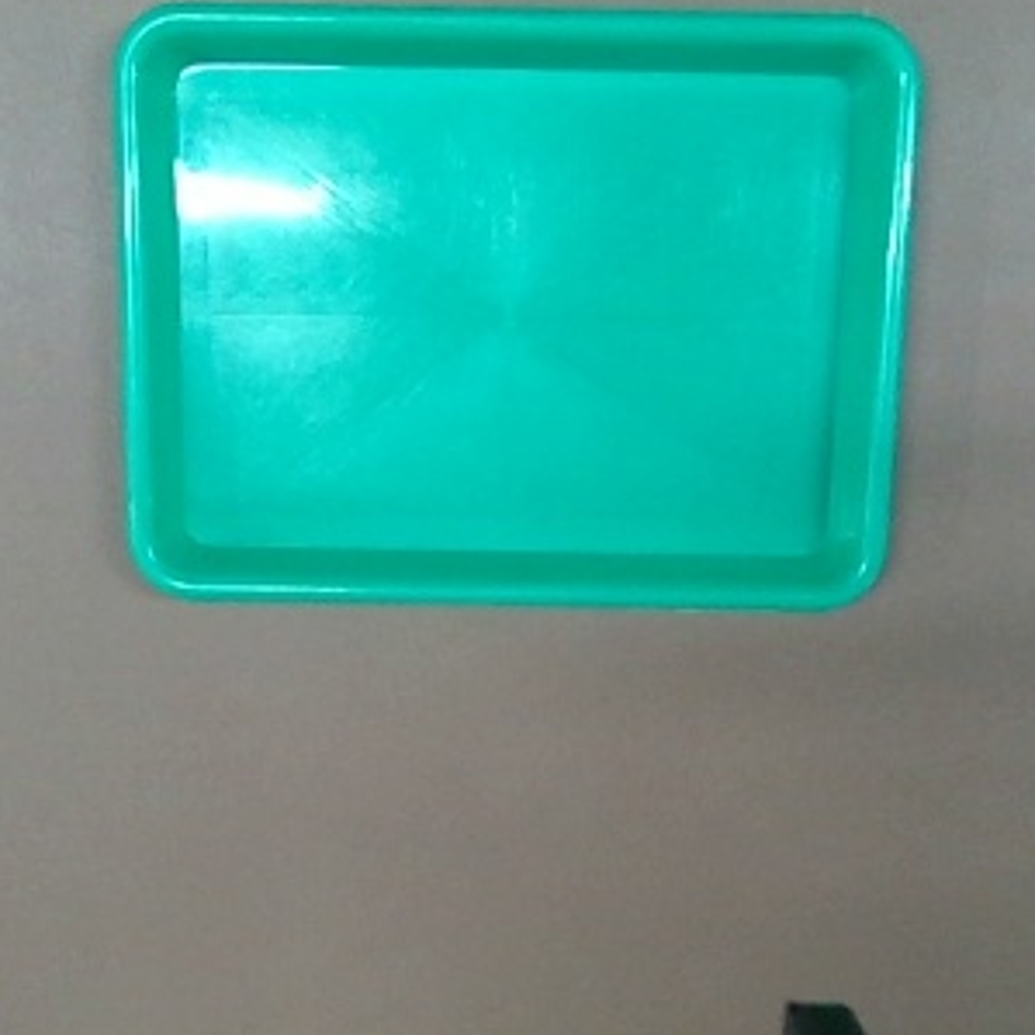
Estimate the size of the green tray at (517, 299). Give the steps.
Physical size ≈ 33.6 cm
Edge pixels: (121, 299), (900, 313)
Size in the image = √((900 - 121)² + (313 - 299)²) = 779 px
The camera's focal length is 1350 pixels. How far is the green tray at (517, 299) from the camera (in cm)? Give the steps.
Depth = focal length · physical size / size in the image = 1350 · 33.6 / 779 = 58.2 cm
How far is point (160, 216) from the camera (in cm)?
58.4
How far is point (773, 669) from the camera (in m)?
0.635
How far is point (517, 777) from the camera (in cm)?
64.5
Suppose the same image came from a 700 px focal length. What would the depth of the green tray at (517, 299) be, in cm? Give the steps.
Depth = focal length · physical size / size in the image = 700 · 33.6 / 779 = 30.2 cm
